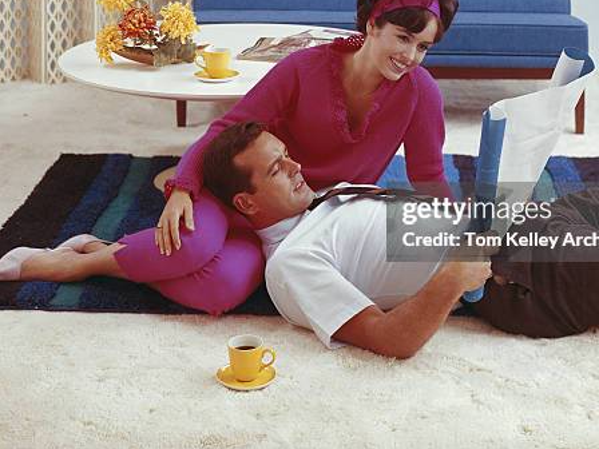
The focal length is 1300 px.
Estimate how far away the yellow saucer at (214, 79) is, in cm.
362.5
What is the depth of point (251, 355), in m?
2.465
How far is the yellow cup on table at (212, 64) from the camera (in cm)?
361.5
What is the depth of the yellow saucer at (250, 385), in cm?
248.2
